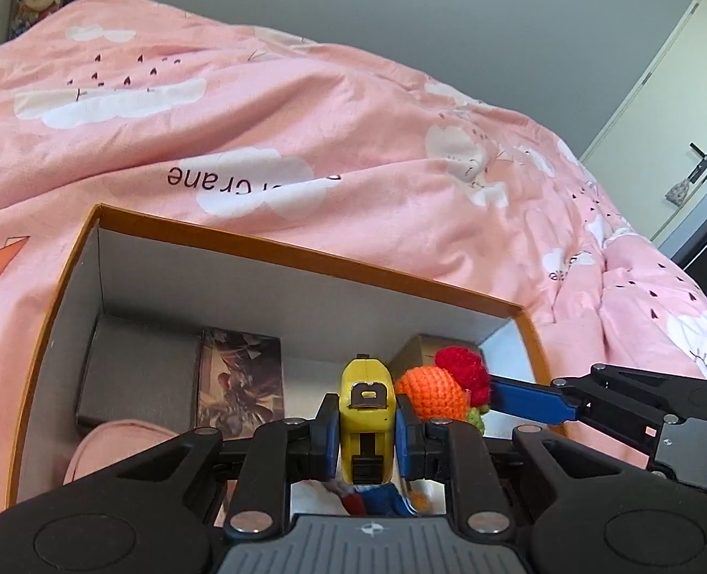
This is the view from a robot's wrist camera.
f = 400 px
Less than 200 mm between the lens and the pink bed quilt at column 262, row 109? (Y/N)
N.
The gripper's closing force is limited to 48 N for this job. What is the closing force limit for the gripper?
48 N
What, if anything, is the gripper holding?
The gripper is holding a yellow and black object between its jaws.
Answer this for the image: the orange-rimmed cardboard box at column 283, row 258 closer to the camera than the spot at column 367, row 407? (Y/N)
N.
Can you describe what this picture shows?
A black gripper holds a yellow and black object over an open box of assorted items, with a pink cloud-patterned quilt behind it.
